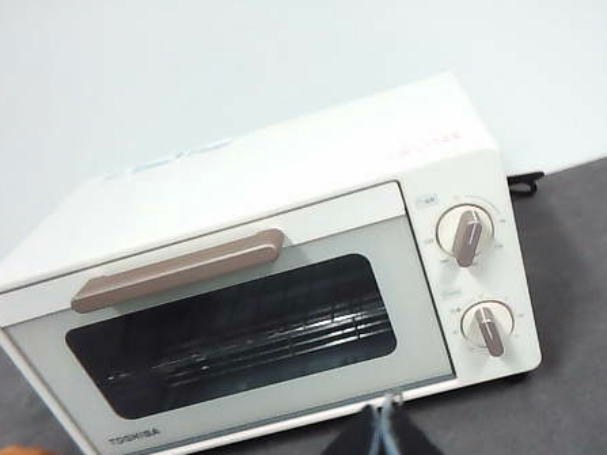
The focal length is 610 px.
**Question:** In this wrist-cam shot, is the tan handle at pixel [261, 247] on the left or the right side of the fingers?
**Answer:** Left

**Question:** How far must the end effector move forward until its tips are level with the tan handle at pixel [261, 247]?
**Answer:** 23.8 centimeters

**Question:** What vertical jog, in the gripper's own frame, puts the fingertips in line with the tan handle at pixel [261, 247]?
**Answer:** Down: 3.1 centimeters

